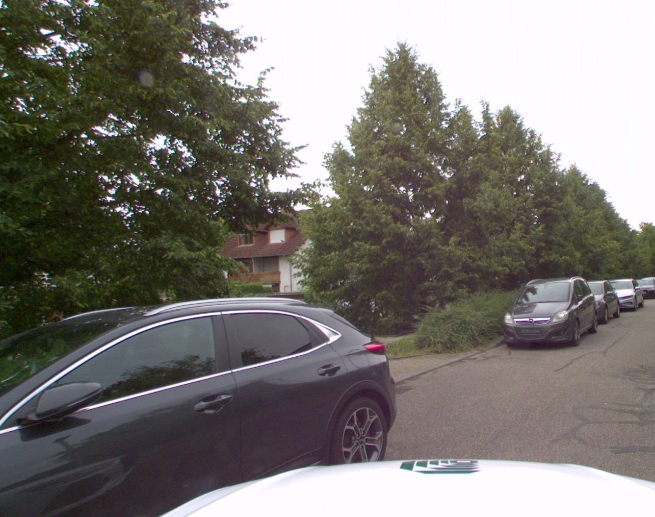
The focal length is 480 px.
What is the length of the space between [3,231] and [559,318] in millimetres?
9474

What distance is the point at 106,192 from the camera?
29.7ft

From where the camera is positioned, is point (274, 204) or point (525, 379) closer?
point (525, 379)

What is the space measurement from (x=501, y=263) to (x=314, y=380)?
43.8 ft

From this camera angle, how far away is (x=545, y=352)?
31.1ft

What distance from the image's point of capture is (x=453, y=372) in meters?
8.26

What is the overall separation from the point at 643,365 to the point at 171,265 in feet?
24.7

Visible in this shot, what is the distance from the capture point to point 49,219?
8312mm

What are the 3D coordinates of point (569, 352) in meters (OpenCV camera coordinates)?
(5.07, 1.94, 9.09)

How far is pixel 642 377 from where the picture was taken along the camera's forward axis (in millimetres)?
6274

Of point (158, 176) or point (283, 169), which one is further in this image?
point (283, 169)

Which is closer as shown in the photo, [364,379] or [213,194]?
[364,379]

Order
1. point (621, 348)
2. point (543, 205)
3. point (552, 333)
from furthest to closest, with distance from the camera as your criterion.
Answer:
point (543, 205) > point (552, 333) > point (621, 348)

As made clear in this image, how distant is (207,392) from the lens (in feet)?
9.48

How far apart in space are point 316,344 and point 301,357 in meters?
0.23

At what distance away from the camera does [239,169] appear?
8.74m

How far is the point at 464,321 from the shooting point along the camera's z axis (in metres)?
11.5

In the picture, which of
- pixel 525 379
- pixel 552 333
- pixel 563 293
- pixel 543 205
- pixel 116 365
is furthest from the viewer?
pixel 543 205

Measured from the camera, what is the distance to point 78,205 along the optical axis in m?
7.00

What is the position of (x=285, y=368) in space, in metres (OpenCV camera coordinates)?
(-0.25, 0.74, 3.33)

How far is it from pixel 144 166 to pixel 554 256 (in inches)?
746

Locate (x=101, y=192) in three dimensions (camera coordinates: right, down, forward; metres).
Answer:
(-3.62, -1.07, 9.09)

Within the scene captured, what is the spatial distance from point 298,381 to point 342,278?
42.1 feet
